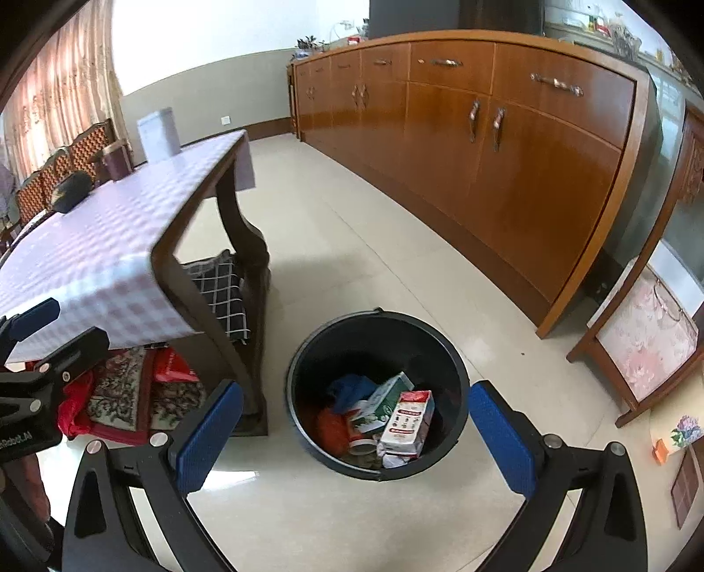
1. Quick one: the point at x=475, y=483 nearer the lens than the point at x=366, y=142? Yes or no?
Yes.
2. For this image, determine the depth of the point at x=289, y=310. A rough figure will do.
Approximately 719 millimetres.
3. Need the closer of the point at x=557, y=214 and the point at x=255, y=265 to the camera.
The point at x=557, y=214.
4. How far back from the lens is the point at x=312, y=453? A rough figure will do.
Approximately 264 millimetres.
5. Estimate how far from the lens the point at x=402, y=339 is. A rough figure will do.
Approximately 415 millimetres.
